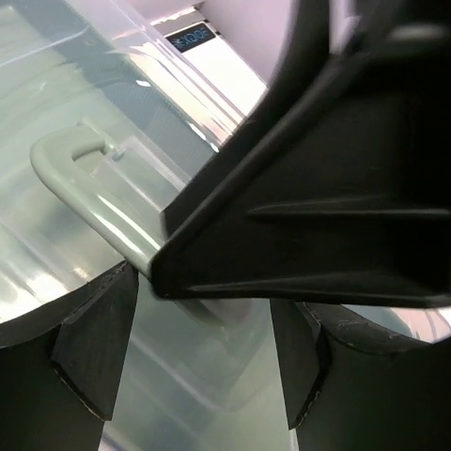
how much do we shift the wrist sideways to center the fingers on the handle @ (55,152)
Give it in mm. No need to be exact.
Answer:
54 millimeters to the left
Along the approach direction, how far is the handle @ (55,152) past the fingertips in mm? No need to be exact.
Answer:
26 millimeters
